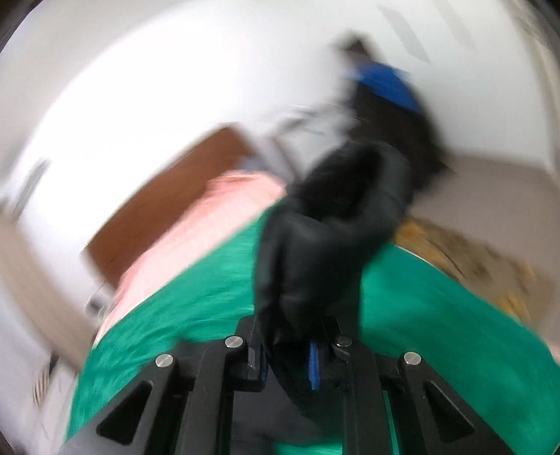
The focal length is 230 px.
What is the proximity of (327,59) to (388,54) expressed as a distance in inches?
26.96

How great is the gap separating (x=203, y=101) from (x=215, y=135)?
0.360 metres

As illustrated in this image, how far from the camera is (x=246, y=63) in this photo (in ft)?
5.340

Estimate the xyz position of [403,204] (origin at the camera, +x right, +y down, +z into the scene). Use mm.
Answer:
(38, -7, 63)

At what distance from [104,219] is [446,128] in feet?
9.794

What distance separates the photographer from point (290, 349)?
0.266ft

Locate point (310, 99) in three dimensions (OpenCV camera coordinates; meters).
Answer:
(0.275, -1.177, 1.869)

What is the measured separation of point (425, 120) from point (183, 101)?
182.7 centimetres

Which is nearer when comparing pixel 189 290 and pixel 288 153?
pixel 189 290

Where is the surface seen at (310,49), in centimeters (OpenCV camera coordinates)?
(28.3, -173.5, 172.0)

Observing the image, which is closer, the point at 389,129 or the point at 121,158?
the point at 389,129

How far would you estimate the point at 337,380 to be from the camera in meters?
0.060

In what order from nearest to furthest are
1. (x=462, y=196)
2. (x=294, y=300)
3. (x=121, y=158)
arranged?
(x=294, y=300), (x=462, y=196), (x=121, y=158)

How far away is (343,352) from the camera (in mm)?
66

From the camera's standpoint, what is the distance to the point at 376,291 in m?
0.406

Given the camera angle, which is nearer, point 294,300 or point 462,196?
point 294,300

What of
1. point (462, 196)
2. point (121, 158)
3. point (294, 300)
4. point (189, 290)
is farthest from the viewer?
point (121, 158)

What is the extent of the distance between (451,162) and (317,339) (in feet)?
6.600

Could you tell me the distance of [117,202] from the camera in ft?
5.422

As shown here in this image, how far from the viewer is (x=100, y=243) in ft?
5.395

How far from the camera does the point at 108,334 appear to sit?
0.957m

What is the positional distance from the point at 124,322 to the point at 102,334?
0.503 metres

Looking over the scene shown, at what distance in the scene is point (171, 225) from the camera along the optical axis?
5.536ft
